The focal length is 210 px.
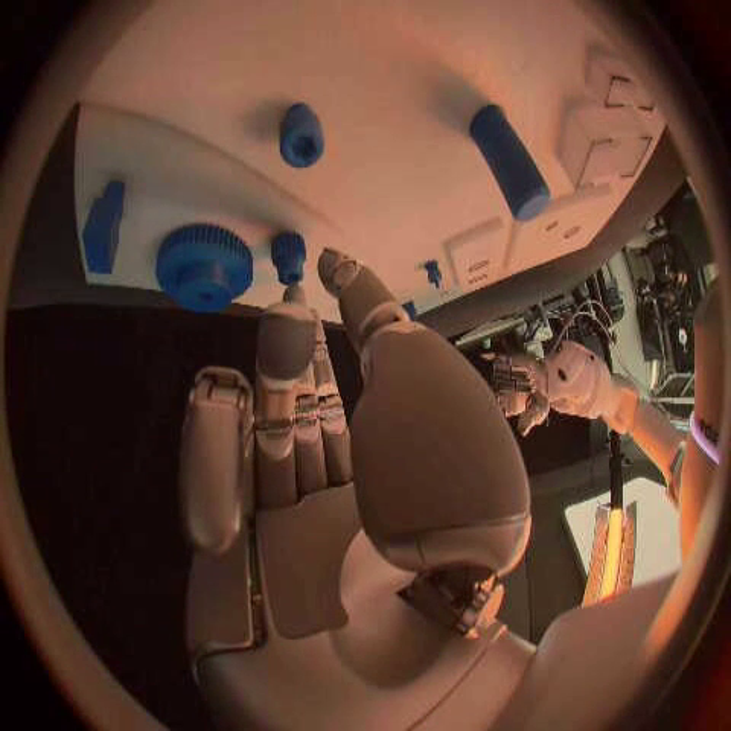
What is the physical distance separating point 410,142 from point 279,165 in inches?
2.09

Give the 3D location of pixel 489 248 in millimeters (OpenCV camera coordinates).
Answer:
(121, -87, 159)

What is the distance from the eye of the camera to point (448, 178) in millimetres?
86

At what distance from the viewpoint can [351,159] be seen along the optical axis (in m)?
0.068

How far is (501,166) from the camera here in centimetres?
4.9

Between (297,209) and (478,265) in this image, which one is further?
(478,265)

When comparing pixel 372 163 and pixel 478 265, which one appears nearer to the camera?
pixel 372 163

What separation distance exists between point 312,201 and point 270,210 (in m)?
0.023

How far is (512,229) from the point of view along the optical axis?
0.138 meters

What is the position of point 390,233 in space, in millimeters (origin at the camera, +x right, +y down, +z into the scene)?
(21, -73, 131)

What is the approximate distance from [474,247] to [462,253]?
0.012 meters

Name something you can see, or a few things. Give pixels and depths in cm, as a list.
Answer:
- small blue peg (287, 252): 10.6 cm
- blue gear (201, 267): 8.6 cm

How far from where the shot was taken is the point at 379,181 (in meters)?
0.084

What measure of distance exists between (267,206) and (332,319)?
0.551ft

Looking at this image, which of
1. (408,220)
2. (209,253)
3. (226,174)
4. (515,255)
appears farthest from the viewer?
(515,255)

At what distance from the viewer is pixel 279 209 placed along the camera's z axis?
0.090 m

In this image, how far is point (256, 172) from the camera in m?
0.067

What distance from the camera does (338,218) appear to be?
0.346ft
